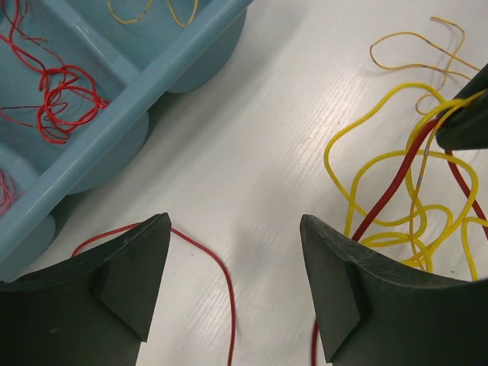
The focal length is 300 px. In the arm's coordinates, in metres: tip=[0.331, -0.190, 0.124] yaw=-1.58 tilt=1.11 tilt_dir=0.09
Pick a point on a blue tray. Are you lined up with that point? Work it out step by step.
Blue tray: pixel (173, 51)
Where the gripper would land if lowered straight down: (262, 232)
Error right in the image ~ -0.045 m
Error up in the image ~ 0.112 m
Image right, in the arm's axes = (cos(yaw), sin(yaw)) = (cos(-1.58), sin(-1.58)) = (-0.009, -1.000)
Image up, in the arm's axes = (-sin(yaw), cos(yaw)) = (1.000, -0.009)
Move = error right * image right + error up * image up = -0.045 * (-0.009, -1.000) + 0.112 * (1.000, -0.009) = (0.112, 0.044) m
Goal = tip + move = (0.331, -0.190) + (0.112, 0.044) = (0.443, -0.146) m
Distance to move = sqrt(0.112**2 + 0.044**2) = 0.120 m
Lined up (within 0.02 m)? 0.120 >= 0.02, so no
